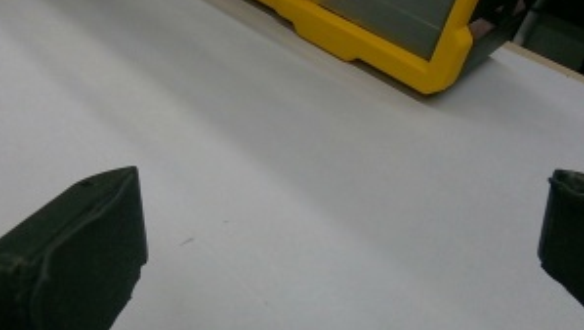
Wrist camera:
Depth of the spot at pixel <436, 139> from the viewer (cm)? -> About 27.1 centimeters.
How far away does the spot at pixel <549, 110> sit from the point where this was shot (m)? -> About 0.333 meters.
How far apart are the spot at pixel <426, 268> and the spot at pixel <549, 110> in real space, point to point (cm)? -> About 22.3 centimeters.
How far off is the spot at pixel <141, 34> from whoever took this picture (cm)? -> About 30.1 centimeters.
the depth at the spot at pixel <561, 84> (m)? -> About 0.377 meters.
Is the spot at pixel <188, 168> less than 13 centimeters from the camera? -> No.
